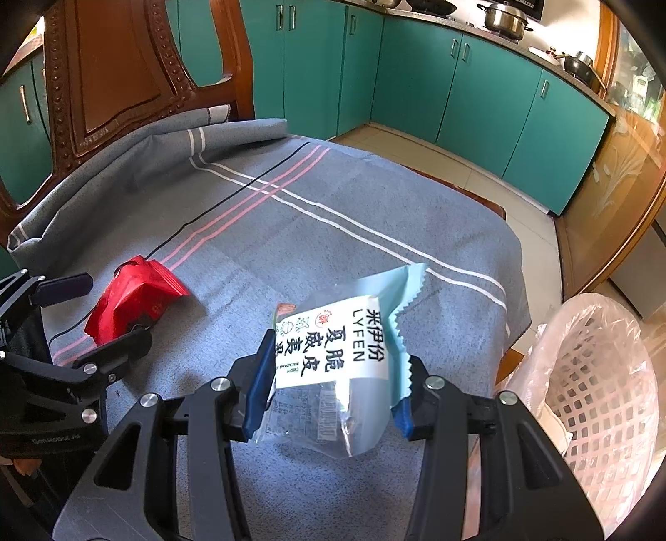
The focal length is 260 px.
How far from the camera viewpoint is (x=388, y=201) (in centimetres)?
23.0

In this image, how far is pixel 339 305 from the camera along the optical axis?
3.63 inches

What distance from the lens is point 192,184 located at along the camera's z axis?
0.837ft

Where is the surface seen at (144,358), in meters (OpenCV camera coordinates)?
(-0.125, 0.060, 0.133)

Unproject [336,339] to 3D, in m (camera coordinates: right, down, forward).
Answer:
(0.002, 0.023, 0.084)

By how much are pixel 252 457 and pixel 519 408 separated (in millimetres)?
125

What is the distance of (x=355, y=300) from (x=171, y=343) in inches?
5.16

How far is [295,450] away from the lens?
10.9 cm

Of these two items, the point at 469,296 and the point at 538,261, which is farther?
the point at 538,261

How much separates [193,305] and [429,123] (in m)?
1.456

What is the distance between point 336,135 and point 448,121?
2.022 feet

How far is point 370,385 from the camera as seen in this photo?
7.2 centimetres

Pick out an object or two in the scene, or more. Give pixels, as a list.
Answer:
- pink mesh bin (591, 400)

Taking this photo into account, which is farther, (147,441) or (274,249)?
(274,249)

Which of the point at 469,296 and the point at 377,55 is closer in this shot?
the point at 469,296

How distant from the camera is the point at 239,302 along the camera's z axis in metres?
0.166

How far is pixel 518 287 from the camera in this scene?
187 mm

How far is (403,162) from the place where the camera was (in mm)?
1145
